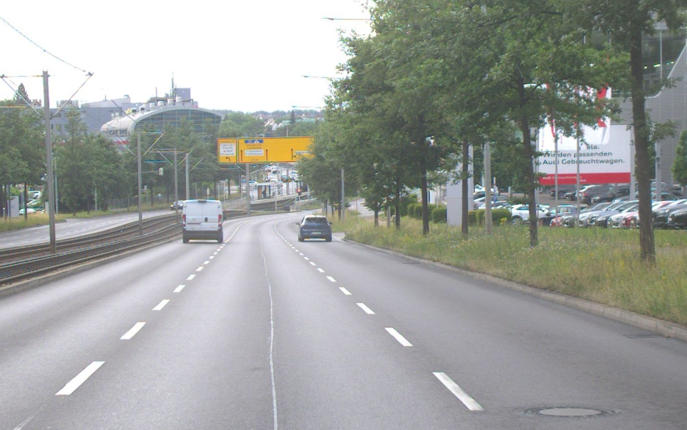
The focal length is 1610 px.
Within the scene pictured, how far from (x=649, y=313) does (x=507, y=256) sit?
16.6 metres

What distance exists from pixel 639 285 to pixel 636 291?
5.2 inches

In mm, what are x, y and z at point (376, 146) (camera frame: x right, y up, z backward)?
(1556, 3144, -75148)

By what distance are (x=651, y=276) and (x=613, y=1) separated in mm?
4349

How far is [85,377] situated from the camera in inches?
588

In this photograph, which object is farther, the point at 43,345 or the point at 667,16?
the point at 667,16

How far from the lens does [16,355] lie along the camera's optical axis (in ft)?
55.5

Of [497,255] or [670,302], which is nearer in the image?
[670,302]

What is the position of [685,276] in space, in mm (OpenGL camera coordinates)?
(5331, -955, -25256)

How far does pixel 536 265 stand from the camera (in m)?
33.7

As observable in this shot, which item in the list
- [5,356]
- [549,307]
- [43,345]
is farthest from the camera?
[549,307]

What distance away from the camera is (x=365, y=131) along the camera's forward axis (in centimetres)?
7535

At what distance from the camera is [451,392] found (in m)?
13.6

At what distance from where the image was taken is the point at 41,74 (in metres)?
65.3

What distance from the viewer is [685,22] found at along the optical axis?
2759cm

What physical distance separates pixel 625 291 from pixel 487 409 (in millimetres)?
12398

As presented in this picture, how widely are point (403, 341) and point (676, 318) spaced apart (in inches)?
147

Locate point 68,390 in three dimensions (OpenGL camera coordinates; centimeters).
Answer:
(-235, -149, -1377)

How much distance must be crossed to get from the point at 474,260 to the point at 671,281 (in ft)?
55.1

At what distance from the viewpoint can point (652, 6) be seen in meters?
26.6

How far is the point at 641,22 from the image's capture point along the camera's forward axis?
26.6 m

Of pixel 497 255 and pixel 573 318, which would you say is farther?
pixel 497 255

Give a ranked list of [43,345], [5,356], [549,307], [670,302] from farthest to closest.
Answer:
[549,307] > [670,302] > [43,345] > [5,356]
